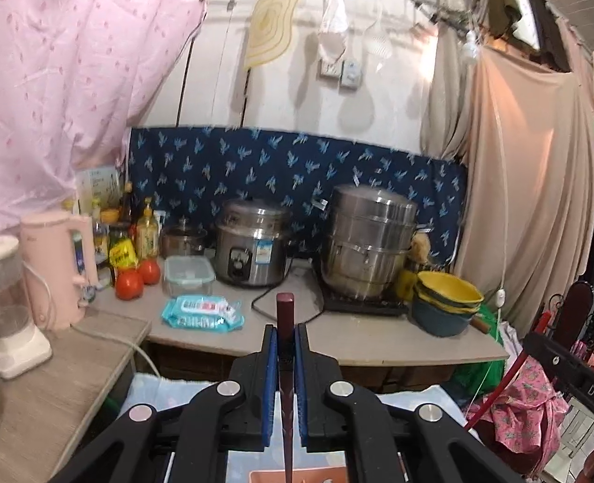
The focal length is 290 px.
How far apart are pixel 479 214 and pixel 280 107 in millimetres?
949

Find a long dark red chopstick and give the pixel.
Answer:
(286, 421)

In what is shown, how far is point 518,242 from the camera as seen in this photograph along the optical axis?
103.0 centimetres

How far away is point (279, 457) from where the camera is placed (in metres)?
0.361

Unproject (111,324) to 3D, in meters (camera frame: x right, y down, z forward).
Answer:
(-0.419, 0.184, 0.534)

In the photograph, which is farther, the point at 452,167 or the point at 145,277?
the point at 452,167

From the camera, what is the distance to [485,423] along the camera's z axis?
73.8 centimetres

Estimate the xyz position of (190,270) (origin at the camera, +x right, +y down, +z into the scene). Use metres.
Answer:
(-0.314, 0.084, 0.807)

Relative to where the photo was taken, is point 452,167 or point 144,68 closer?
point 144,68

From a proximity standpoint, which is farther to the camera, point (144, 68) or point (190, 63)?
point (190, 63)

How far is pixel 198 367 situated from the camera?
2.181 ft

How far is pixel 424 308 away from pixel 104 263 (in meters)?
0.972

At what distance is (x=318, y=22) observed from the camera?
102.4cm

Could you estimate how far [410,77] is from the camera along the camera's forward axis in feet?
3.691

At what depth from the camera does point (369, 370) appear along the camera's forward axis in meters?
0.775

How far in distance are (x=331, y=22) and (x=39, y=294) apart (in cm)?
118.6

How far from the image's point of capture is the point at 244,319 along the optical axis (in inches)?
27.14

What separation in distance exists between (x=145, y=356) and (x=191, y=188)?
30.34 inches
